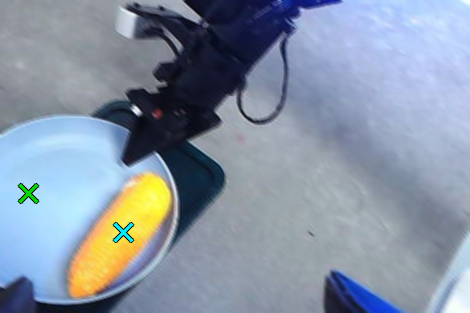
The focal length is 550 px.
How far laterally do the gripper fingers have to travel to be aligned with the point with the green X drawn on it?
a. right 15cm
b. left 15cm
b.
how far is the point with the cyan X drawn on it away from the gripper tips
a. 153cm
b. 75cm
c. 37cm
c.
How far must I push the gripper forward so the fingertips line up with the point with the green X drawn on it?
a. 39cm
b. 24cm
a.
